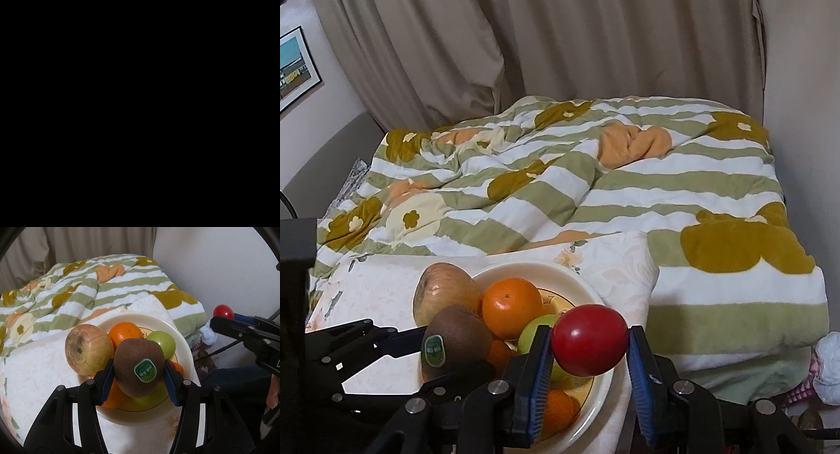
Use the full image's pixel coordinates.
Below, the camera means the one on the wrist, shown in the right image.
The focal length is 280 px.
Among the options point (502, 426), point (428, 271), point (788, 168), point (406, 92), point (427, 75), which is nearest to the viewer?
point (502, 426)

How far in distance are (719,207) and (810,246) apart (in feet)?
1.280

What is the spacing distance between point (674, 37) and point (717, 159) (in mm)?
700

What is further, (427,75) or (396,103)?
(396,103)

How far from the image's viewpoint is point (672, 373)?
0.078m

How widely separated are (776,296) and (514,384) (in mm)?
366

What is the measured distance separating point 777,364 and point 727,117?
0.778 meters

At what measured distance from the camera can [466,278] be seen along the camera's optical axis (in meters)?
0.237

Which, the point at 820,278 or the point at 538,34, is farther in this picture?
the point at 538,34

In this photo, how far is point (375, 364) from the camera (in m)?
0.281

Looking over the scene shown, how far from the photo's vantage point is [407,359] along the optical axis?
27.5 centimetres

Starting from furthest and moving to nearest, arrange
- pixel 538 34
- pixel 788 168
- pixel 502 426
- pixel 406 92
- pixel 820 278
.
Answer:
pixel 406 92 → pixel 538 34 → pixel 788 168 → pixel 820 278 → pixel 502 426

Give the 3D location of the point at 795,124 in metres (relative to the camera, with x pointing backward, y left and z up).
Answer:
(-0.596, -0.717, 0.365)

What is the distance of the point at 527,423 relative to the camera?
0.200 feet

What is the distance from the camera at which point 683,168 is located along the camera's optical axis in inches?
25.30

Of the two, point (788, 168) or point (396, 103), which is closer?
point (788, 168)

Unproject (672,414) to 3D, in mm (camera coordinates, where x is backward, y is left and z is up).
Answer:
(-61, -32, -53)

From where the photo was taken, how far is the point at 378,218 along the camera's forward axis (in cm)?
98.7

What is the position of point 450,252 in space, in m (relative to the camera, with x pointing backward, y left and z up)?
(-0.647, 0.269, -0.058)

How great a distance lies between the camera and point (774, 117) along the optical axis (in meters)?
0.752

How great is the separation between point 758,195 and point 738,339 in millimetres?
359

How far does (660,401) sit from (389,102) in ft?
6.236

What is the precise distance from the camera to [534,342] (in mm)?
99
